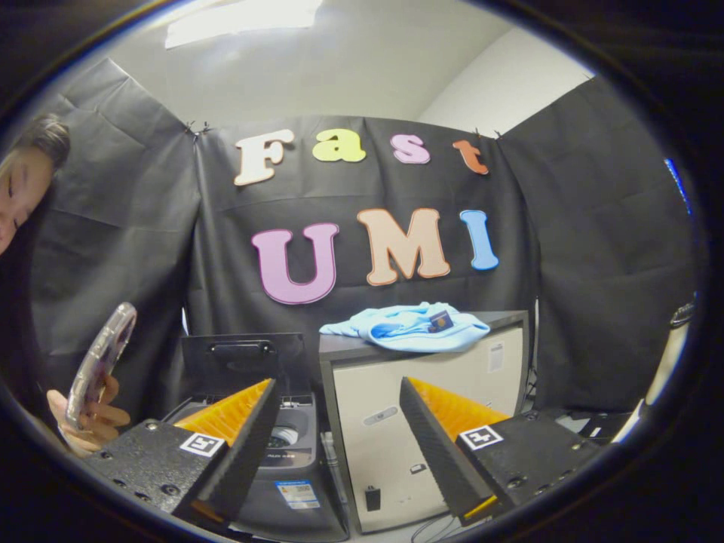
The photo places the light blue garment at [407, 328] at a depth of 32.8 centimeters.
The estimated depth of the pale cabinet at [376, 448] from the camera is 29.3 centimeters.
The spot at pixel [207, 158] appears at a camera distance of 79.0 centimeters.
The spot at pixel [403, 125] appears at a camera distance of 102.4 centimeters.
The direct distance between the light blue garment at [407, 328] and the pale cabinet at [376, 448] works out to 23.4 centimeters.
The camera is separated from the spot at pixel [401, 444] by 29.9 centimeters.
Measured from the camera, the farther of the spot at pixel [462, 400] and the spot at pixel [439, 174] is the spot at pixel [439, 174].
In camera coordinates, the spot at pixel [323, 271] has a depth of 78.4 centimeters.
